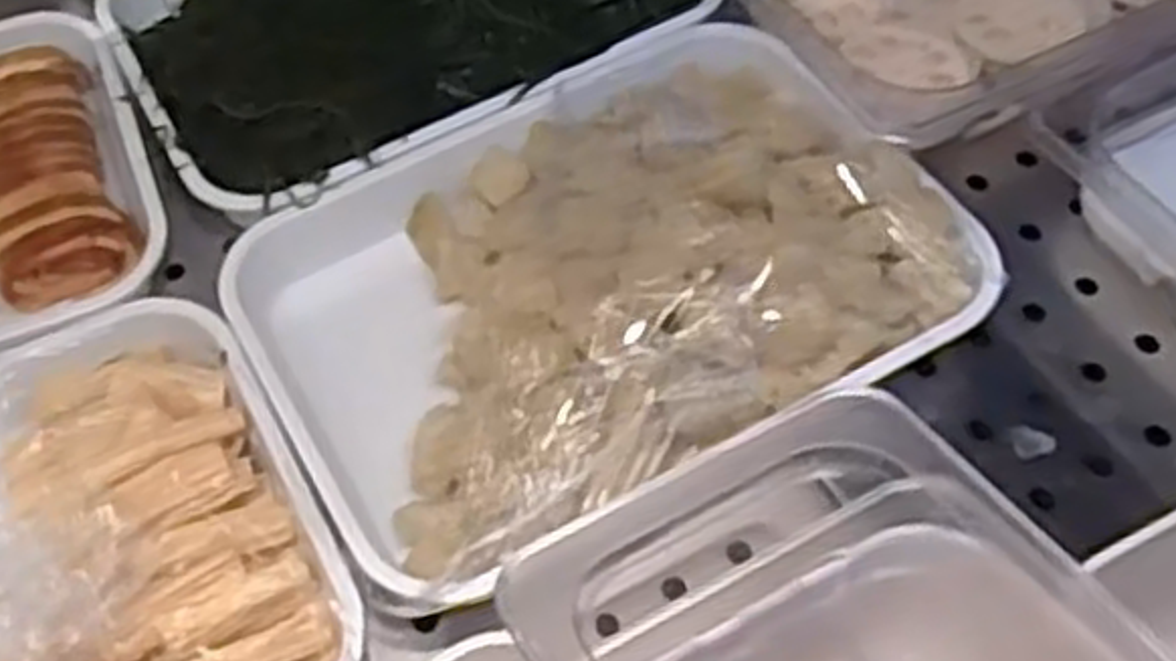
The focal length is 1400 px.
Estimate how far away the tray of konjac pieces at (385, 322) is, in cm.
59.4
